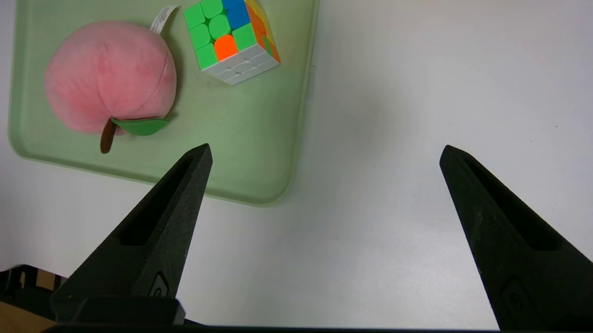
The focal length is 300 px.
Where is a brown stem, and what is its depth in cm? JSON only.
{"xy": [110, 128], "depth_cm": 28.3}
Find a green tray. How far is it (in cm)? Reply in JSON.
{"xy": [243, 117], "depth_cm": 30.3}
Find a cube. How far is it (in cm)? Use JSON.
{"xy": [233, 43], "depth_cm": 24.2}
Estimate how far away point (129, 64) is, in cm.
25.6
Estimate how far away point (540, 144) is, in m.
0.237
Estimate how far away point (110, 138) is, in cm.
28.7
